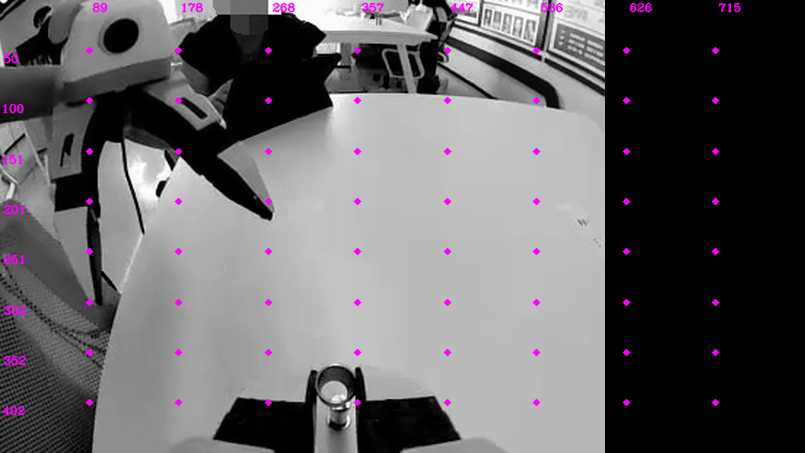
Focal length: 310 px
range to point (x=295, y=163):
44.0 cm
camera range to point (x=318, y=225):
34.2 cm
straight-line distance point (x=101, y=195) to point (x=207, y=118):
216.4 cm
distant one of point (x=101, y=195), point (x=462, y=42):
point (x=462, y=42)
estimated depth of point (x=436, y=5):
180.7 cm
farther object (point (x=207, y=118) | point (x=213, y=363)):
point (x=213, y=363)
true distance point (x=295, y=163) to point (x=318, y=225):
13.6 cm
